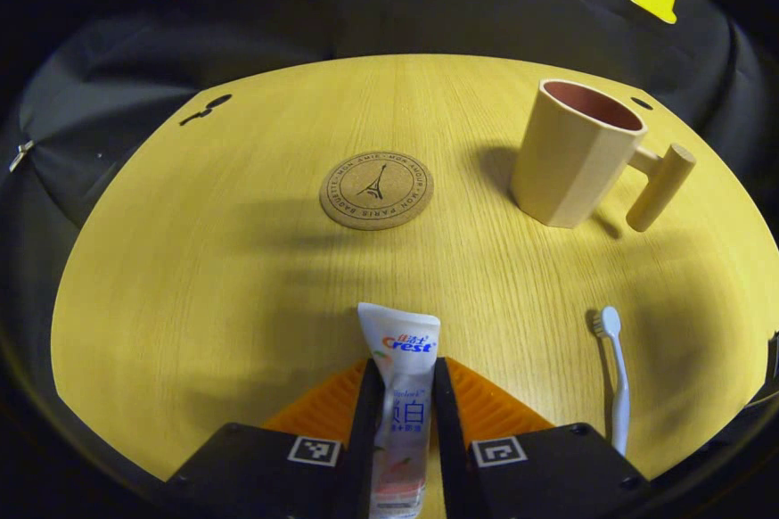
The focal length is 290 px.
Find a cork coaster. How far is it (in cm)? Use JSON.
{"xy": [378, 186], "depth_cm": 22.9}
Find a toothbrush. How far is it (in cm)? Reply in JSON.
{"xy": [608, 322], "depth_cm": 15.1}
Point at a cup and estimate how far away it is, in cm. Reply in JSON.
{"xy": [584, 133], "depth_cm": 12.7}
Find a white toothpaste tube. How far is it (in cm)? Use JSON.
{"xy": [402, 333], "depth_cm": 13.0}
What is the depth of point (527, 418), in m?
0.081
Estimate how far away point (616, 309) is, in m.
0.164
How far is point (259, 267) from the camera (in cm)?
18.8
